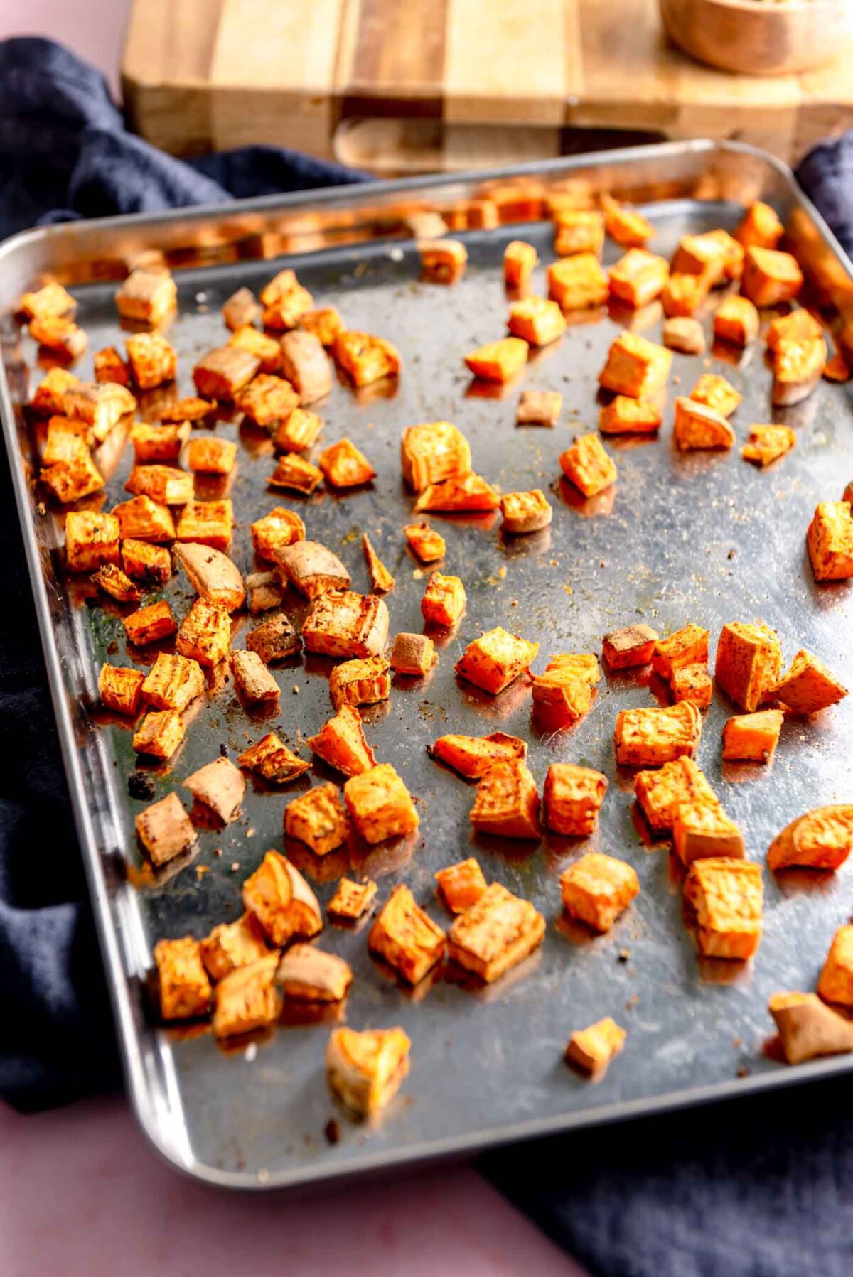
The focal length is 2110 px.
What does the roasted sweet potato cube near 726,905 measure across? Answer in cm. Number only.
1.9
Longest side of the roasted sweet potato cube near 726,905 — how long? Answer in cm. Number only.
2.9
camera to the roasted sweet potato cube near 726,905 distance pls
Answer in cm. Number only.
58.7
